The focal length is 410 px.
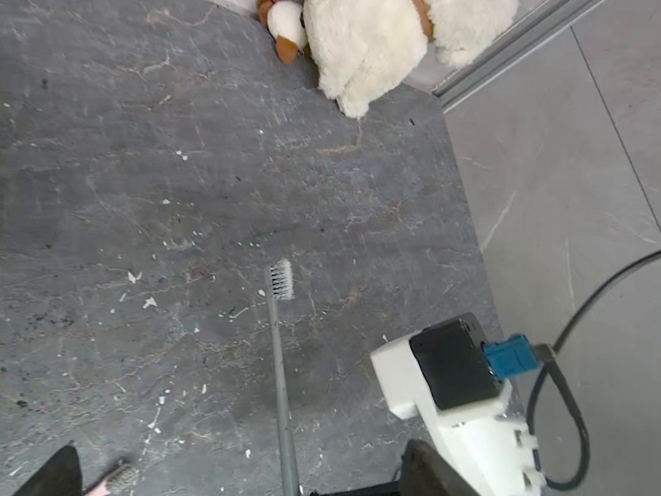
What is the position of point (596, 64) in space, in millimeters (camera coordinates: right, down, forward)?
(343, -231, 631)

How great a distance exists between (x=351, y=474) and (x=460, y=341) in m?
0.266

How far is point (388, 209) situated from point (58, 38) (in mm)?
411

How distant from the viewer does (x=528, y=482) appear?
0.636ft

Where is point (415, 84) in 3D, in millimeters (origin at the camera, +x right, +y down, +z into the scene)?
(130, -250, 706)

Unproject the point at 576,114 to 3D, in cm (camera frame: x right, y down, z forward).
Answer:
(32.4, -17.2, 64.2)

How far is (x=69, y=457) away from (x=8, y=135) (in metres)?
0.302

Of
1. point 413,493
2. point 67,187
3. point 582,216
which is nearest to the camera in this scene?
point 413,493

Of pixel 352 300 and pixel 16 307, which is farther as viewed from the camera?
pixel 352 300

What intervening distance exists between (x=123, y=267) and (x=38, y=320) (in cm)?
7.3

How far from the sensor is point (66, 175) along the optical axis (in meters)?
0.301

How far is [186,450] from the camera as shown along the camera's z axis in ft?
0.990

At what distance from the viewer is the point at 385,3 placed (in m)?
0.471

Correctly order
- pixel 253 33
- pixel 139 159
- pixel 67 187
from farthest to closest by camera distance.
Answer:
pixel 253 33 > pixel 139 159 > pixel 67 187

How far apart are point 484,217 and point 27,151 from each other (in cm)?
63.9

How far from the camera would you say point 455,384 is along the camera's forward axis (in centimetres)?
18.3

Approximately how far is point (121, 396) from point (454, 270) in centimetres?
46.0

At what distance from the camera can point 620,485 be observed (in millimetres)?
578

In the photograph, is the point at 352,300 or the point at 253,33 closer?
the point at 352,300

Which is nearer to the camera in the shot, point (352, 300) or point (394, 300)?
point (352, 300)

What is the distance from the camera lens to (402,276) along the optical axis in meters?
0.532

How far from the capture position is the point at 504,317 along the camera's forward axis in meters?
0.684

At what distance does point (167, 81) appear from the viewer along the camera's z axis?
0.395 meters
